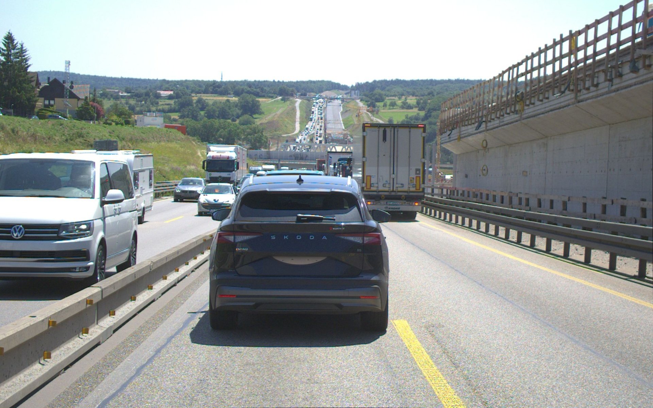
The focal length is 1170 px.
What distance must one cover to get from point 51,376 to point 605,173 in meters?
32.5

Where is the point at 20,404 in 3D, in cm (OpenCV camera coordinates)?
(-199, 133, 761)

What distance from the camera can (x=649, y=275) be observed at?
20231mm

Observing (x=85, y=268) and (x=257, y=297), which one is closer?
(x=257, y=297)

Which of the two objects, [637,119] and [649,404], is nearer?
[649,404]

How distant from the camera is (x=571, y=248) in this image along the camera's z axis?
29.1 meters

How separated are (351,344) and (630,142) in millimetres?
26472

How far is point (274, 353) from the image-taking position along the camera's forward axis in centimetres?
1050

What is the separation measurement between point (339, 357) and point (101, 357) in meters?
2.09

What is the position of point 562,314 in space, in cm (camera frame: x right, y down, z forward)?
(284, 136, 1392)

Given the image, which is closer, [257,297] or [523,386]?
[523,386]

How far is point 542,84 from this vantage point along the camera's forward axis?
44.2 m

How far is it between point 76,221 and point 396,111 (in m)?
32.4

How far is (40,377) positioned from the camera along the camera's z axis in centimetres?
835

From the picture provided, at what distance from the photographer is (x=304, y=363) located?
32.5 ft

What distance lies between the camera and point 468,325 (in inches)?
502

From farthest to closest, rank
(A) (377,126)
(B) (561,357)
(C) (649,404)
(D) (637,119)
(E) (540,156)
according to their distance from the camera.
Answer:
(E) (540,156) → (A) (377,126) → (D) (637,119) → (B) (561,357) → (C) (649,404)

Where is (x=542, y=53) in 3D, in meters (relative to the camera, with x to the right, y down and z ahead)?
(8.26, -5.48, 44.08)

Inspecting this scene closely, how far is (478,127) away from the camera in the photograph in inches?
2505

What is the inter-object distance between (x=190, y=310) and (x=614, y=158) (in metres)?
26.5

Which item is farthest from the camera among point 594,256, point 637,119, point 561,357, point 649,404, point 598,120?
point 598,120

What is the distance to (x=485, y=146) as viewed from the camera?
6702 cm

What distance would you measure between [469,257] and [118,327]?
47.5 feet
